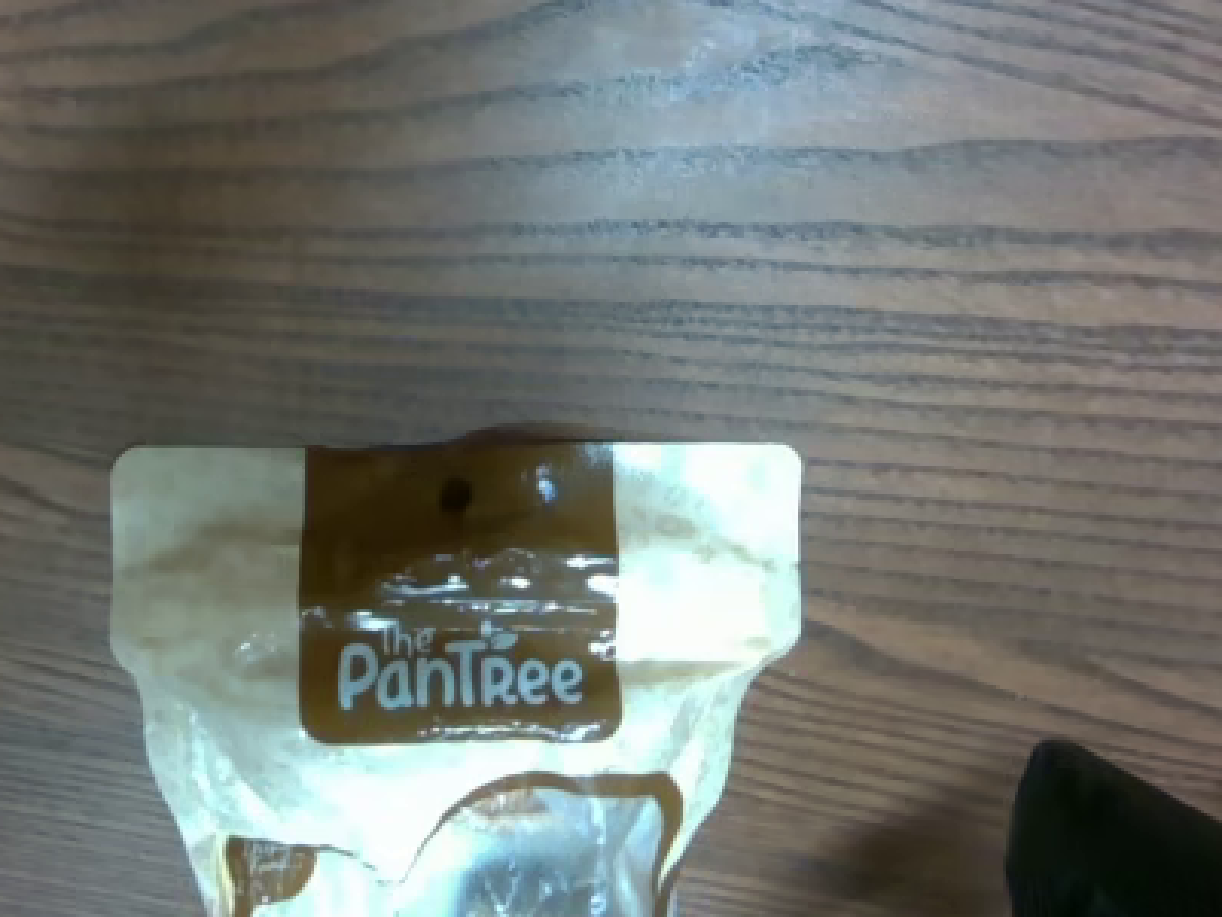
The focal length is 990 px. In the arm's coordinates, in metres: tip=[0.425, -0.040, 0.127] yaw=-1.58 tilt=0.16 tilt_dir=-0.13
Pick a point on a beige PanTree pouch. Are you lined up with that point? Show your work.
Beige PanTree pouch: at (449, 632)
Going straight down, the gripper lands at: (455, 424)
Offset right in the picture: about -0.002 m
Offset up in the picture: about -0.040 m
Picture right, in the arm's axes = (cos(yaw), sin(yaw)) = (cos(-1.58), sin(-1.58)) = (-0.009, -1.000)
Picture up, in the arm's axes = (-sin(yaw), cos(yaw)) = (1.000, -0.009)
Move = offset right * picture right + offset up * picture up = -0.002 * (-0.009, -1.000) + (-0.040) * (1.000, -0.009) = (-0.040, 0.002) m
Target = tip + move = (0.425, -0.040) + (-0.040, 0.002) = (0.385, -0.038) m
Distance to move = sqrt((-0.040)^2 + 0.002^2) = 0.040 m
Lined up (within 0.02 m)? 0.040 >= 0.02, so no
